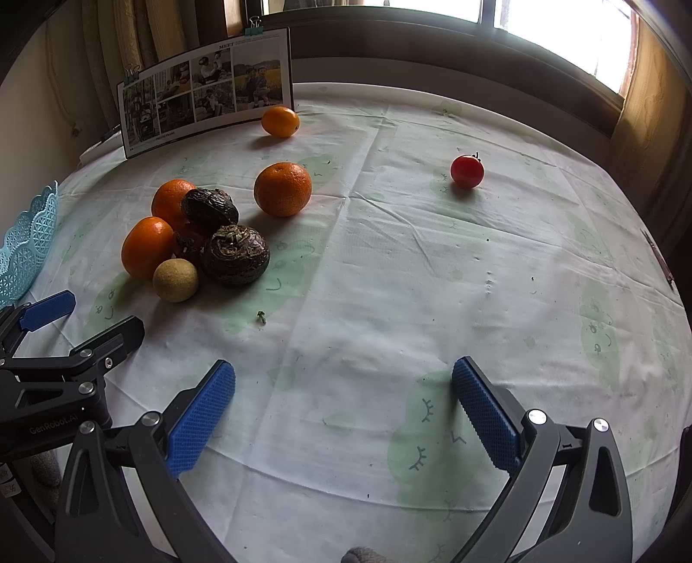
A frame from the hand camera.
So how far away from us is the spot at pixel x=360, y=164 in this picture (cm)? ~21.6 cm
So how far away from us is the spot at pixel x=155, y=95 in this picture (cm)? ~24.7 cm
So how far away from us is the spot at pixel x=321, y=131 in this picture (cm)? ~26.6 cm
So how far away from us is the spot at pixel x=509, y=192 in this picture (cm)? ~20.2 cm
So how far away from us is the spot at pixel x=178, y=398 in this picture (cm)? ~7.7 cm
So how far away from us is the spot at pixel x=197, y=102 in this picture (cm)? ~27.4 cm
